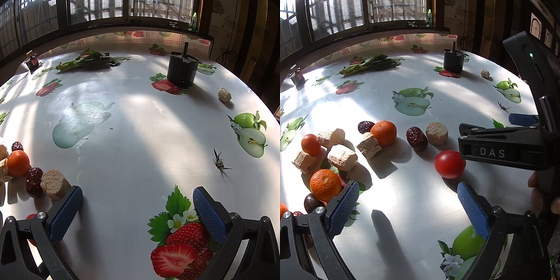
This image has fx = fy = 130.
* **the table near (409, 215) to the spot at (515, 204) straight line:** 126 millimeters
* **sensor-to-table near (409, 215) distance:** 111 millimeters
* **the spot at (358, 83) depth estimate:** 280 millimeters
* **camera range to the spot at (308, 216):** 51 millimeters
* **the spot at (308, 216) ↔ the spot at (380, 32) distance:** 1268 millimeters
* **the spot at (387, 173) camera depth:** 140 millimeters
